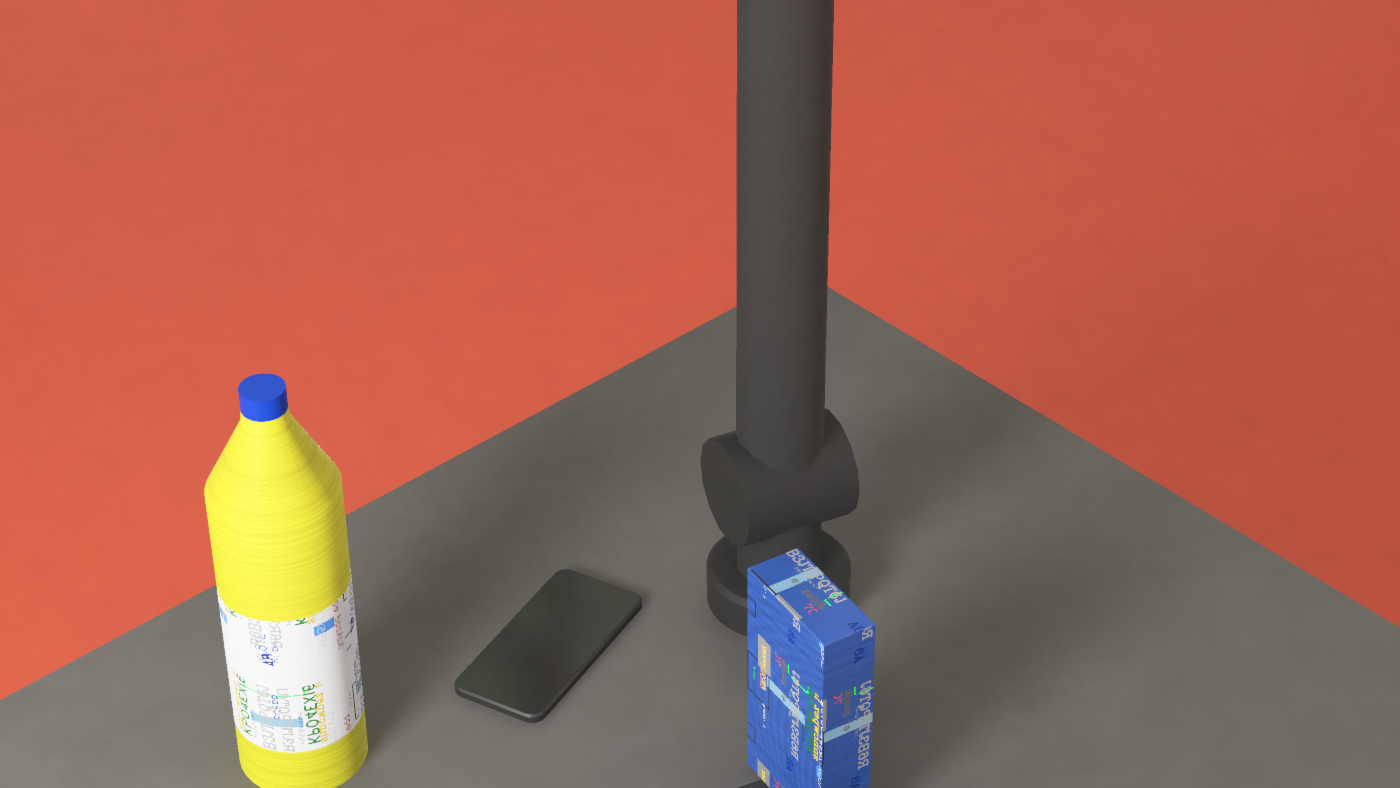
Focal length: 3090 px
Nearer to camera: the box near (807, 678), or the spot at (1162, 338)? Tell me briefly. Looks like the box near (807, 678).
Nearer to camera: the phone near (548, 646), or the spot at (906, 159)? Tell me briefly. Looks like the phone near (548, 646).
I want to know how far the bottle near (286, 598) is from the camera. Answer in a sentence. The camera is 1.99 m from the bottle near (286, 598).
